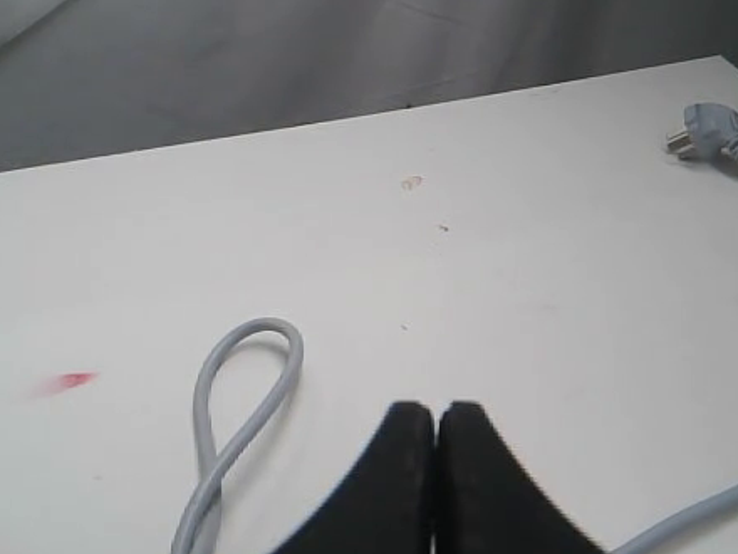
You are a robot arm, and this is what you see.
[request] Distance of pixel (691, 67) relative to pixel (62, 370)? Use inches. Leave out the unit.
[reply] 20.4
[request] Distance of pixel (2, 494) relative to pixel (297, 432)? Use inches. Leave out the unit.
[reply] 5.1
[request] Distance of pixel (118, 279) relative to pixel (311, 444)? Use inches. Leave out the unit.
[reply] 8.1
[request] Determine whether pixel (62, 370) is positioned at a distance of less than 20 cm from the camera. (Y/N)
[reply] N
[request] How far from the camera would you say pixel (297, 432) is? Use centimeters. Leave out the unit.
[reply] 37.8
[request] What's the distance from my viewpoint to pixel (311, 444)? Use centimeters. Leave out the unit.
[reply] 37.1
